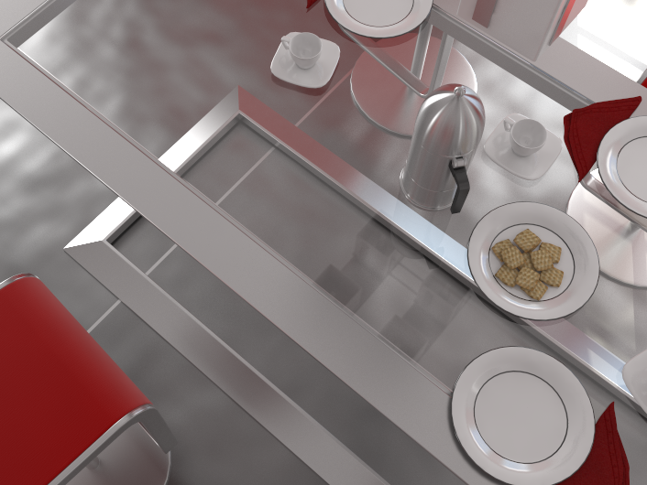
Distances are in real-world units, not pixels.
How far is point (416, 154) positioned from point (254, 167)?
0.31 meters

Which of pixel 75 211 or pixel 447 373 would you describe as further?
pixel 75 211

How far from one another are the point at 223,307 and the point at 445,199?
3.77 feet

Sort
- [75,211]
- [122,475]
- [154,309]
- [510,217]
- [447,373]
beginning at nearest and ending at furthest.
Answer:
[447,373]
[510,217]
[122,475]
[154,309]
[75,211]

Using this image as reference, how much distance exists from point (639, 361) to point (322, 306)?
501mm

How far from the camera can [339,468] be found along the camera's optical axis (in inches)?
86.0

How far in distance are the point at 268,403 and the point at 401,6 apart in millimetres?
1153

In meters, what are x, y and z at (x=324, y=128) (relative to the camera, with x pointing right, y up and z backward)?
(0.00, 0.21, -1.49)

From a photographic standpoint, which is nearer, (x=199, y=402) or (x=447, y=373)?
(x=447, y=373)

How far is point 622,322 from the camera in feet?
4.43

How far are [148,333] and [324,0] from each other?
118 cm

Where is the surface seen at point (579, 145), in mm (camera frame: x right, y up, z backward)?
(458, 176, -1485)

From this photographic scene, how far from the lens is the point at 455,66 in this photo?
156 cm

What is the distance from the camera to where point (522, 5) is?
80 cm

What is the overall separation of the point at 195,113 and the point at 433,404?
0.67m

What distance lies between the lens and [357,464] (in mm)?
2175

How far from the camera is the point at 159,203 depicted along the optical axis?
141cm

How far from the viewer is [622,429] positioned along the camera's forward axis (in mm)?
1277

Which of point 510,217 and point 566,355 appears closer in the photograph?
point 566,355

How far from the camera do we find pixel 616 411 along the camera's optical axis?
4.23 ft

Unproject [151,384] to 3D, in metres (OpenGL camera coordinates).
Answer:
(-0.49, -0.40, -2.29)

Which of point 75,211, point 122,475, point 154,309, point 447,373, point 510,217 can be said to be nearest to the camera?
point 447,373

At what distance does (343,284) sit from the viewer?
1362mm
